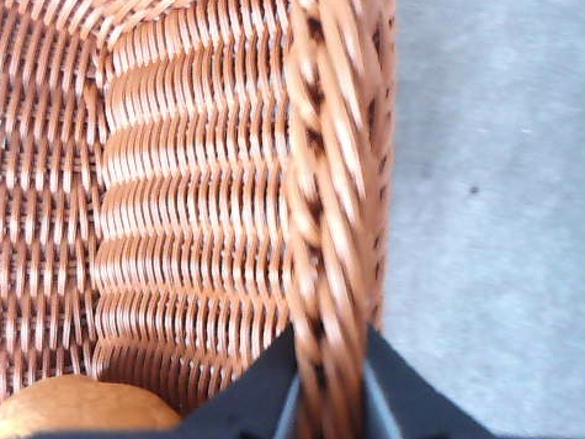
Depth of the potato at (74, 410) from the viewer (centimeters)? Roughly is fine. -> about 17 centimeters
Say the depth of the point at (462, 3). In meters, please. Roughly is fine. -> about 0.25 meters
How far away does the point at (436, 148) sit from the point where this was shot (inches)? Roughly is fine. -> about 10 inches
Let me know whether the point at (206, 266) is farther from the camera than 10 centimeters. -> yes
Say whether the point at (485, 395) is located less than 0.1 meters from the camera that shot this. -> no
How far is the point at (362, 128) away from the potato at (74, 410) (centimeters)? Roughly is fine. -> about 13 centimeters
